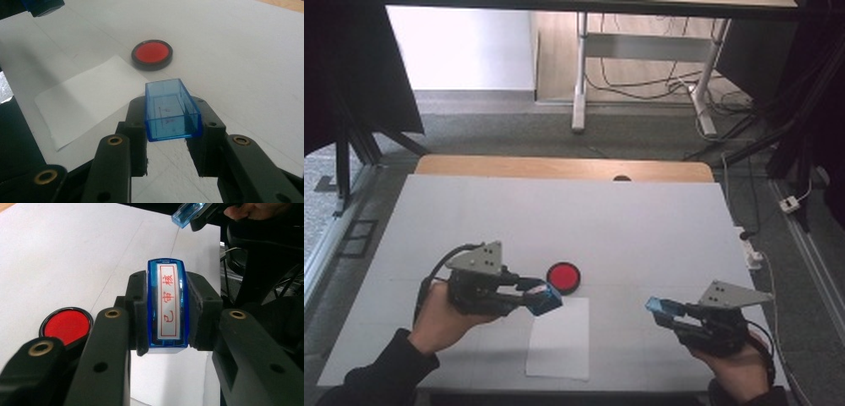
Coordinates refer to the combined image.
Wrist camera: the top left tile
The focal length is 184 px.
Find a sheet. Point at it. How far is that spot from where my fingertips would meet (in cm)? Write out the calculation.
Where the fingertips would meet: pixel (164, 111), depth ≈ 11.2 cm
Sheet: pixel (85, 96), depth ≈ 27.4 cm
Forward = object depth - fingertip depth = 27.4 - 11.2 = 16.2 cm
Right of the fingertips ≈ -10.5 cm
Down from the fingertips ≈ -1.4 cm
Distance = √(forward² + right² + down²) = √(16.2² + (-10.5)² + (-1.4)²) = 19.4 cm
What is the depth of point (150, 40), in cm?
32.4
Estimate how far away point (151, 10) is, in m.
0.421
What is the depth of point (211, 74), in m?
0.277
